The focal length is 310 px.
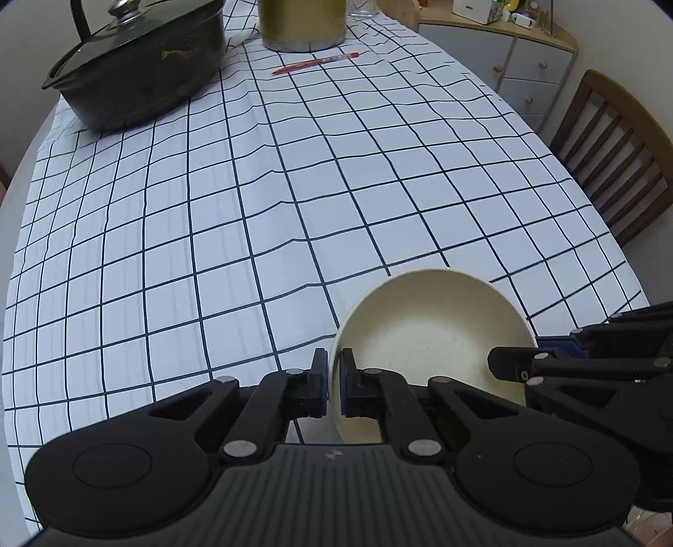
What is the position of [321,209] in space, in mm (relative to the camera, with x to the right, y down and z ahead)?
(-9, -56, 244)

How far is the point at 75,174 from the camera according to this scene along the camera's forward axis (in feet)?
0.918

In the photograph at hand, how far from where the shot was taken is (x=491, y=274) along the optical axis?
0.220 m

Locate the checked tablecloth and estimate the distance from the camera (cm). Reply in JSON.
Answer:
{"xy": [294, 202], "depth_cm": 24.7}

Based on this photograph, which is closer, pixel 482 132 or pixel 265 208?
pixel 265 208

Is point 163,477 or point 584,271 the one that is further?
point 584,271

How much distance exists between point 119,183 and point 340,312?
0.879 ft

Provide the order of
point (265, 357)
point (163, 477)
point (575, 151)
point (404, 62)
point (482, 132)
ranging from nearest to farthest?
1. point (163, 477)
2. point (265, 357)
3. point (482, 132)
4. point (404, 62)
5. point (575, 151)

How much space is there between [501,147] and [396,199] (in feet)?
0.512

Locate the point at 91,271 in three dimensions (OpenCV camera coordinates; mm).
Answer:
(-215, -8, 220)

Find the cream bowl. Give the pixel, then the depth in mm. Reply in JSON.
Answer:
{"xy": [433, 349], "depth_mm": 175}

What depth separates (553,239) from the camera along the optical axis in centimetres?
23.5

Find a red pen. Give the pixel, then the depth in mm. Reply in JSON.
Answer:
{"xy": [316, 63], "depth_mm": 356}

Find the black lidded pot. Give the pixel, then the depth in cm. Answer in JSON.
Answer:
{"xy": [139, 67], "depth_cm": 23.1}

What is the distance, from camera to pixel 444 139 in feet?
0.935

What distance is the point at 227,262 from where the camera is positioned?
22.4 cm

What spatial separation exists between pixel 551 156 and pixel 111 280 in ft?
1.545

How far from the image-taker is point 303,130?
28.8cm

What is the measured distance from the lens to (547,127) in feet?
2.553

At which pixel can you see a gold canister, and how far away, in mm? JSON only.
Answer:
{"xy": [303, 21], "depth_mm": 336}

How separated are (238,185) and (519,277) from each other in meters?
0.246

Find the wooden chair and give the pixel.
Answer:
[618, 155]

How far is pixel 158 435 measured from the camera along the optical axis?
5.8 centimetres
